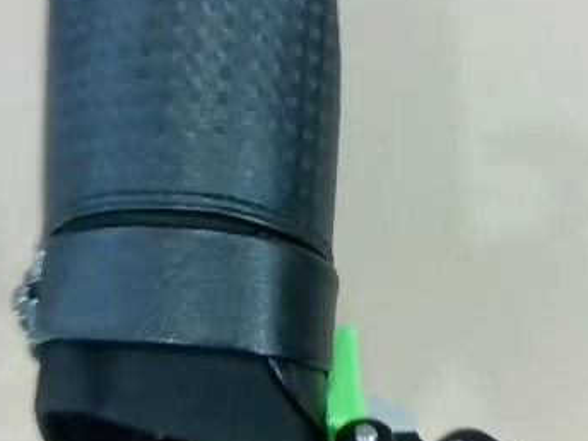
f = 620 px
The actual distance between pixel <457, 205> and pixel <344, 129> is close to 7.7cm.
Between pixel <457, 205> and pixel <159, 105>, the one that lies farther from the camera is pixel <457, 205>.
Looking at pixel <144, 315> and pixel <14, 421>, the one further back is pixel <14, 421>.
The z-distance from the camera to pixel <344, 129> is 34.5cm.
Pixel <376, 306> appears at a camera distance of 35.2cm.
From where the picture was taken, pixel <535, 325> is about 33.7cm away.
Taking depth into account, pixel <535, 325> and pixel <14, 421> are 36.0cm apart.
